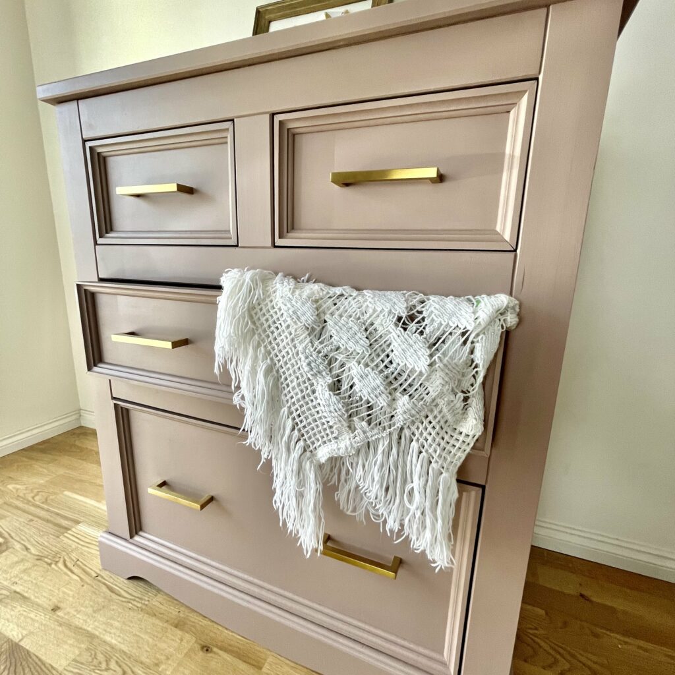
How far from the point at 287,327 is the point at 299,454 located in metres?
0.18

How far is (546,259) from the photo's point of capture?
47 centimetres

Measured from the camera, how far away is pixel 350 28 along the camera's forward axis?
490 mm

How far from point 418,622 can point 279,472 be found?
0.36m

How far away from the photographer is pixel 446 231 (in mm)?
521

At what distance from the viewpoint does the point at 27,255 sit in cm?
144

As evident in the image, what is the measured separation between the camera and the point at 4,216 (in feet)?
4.44

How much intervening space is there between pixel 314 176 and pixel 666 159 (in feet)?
2.52

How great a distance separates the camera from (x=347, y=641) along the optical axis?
2.27 feet

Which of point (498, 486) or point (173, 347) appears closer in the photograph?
point (498, 486)

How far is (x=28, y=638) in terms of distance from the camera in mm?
774

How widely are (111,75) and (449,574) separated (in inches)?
39.1

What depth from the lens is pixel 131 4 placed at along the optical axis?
1.18 meters

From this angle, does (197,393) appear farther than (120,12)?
No

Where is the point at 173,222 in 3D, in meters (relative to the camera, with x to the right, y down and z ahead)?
(-0.30, -0.21, 0.69)

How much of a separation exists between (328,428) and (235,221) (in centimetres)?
37

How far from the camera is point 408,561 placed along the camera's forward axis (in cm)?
62

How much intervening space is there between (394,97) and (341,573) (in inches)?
29.8

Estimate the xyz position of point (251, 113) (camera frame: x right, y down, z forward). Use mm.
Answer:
(-131, -340, 585)

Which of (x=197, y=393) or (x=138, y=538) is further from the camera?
(x=138, y=538)

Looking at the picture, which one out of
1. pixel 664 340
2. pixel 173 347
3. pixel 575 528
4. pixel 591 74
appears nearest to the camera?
pixel 591 74

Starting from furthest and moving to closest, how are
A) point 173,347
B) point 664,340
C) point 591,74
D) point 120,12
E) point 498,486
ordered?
point 120,12
point 664,340
point 173,347
point 498,486
point 591,74

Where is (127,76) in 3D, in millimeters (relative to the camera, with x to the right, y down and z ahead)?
(-350, -434, 642)
